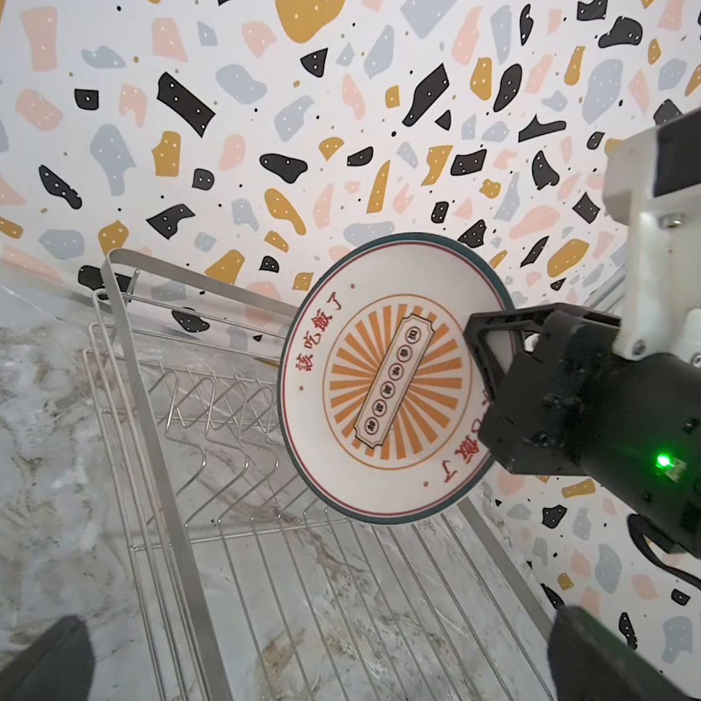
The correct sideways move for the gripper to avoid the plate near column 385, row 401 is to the left.
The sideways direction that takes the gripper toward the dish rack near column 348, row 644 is right.
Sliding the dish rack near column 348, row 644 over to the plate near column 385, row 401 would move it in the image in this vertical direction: up.
